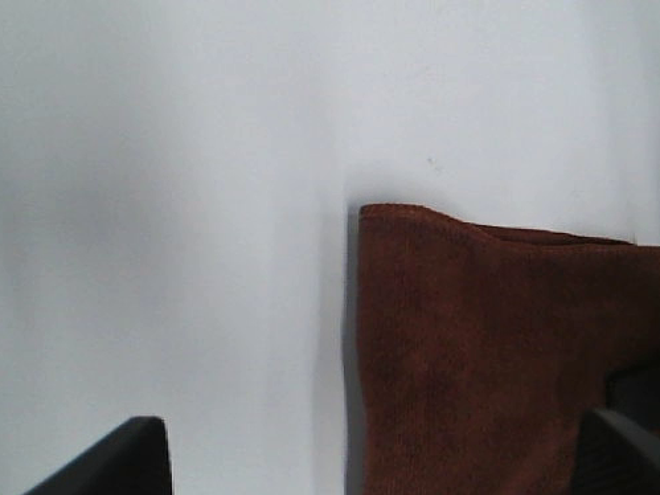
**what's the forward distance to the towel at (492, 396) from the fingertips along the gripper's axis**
Approx. 13.0 cm

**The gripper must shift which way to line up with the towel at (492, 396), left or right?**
Right

